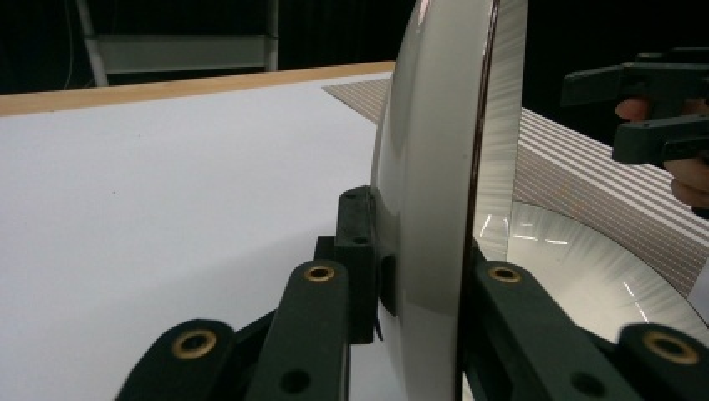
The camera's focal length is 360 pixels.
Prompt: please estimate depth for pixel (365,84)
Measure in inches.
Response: 22 in.

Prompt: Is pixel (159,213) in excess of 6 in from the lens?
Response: Yes.

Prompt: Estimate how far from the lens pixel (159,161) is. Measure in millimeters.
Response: 318 mm.

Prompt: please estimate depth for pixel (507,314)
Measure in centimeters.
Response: 6 cm.

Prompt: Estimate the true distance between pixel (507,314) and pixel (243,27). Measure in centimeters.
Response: 189 cm.

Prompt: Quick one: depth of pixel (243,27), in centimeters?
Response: 168 cm.

